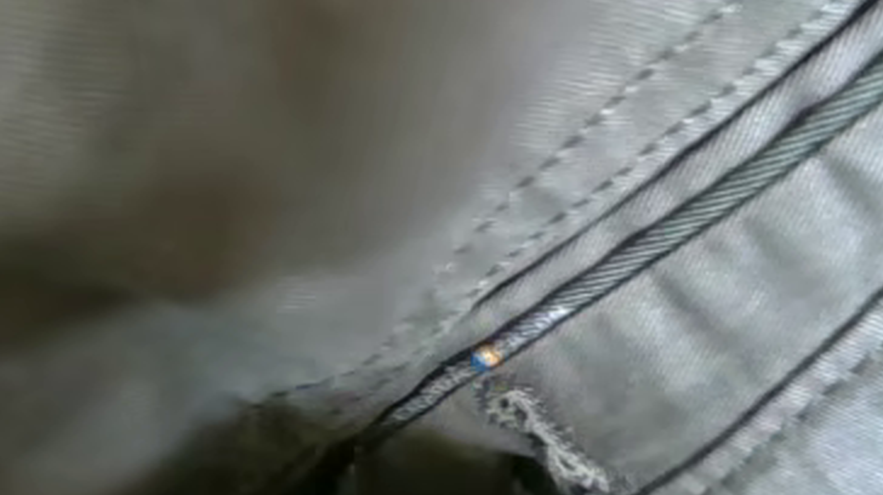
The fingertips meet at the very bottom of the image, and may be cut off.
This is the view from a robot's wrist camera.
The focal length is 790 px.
### Along the direction of approach, how far does the grey cloth at pixel (192, 71) lie ahead of the tips? (Unit: mm) Just the number.
17

### The grey cloth at pixel (192, 71): left or right of the hand?
left

### The grey cloth at pixel (192, 71): how far above or below the gripper axis, as the wrist camera sees it? (Unit: mm) Just the number. Use signs: + is up.
46

